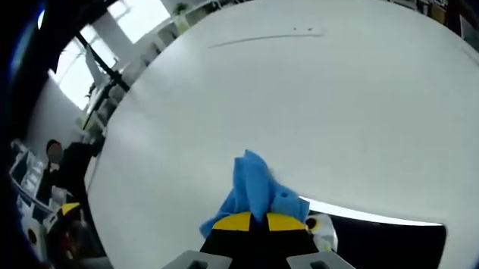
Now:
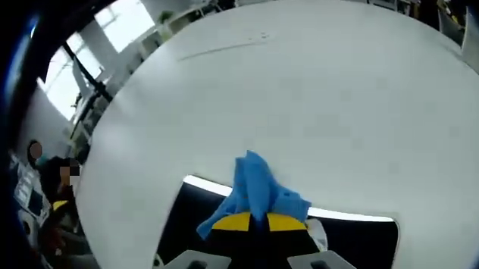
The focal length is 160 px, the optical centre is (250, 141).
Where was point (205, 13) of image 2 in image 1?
[222, 5]
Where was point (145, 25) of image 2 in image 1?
[161, 16]
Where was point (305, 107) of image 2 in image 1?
[365, 115]
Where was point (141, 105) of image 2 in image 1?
[161, 97]
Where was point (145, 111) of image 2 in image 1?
[168, 104]
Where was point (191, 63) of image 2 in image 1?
[220, 53]
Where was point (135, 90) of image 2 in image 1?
[153, 80]
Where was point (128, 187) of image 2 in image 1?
[148, 194]
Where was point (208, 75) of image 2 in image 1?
[244, 67]
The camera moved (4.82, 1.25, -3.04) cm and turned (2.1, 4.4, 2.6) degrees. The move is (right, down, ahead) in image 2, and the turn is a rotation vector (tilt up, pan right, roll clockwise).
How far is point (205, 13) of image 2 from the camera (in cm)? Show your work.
Same point in image 1: (222, 5)
Lens distortion: too large to triangulate
Depth by eye ~ 293.5 cm
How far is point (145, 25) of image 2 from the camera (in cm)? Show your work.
Same point in image 1: (161, 16)
Lens distortion: too large to triangulate
Depth by eye ~ 324.4 cm
